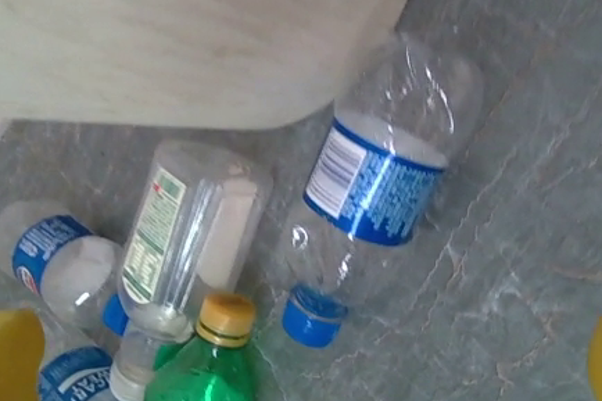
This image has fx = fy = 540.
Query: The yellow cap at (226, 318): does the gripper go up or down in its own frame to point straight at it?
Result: Down.
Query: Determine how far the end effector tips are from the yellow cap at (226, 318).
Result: 21.4 cm.
